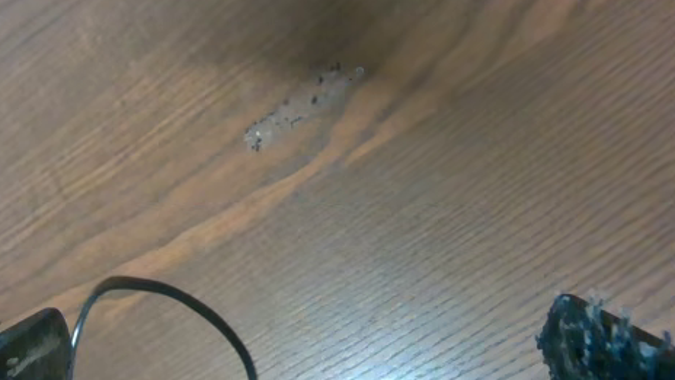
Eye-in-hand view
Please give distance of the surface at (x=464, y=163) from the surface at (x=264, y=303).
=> Looks like 5.5 in.
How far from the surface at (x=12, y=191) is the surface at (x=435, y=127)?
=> Around 11.2 in, point to point.
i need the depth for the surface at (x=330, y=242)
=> Estimated at 10.9 in.
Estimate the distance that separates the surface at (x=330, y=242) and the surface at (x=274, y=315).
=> Roughly 2.2 in.
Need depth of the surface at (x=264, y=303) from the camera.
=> Close to 11.0 in.
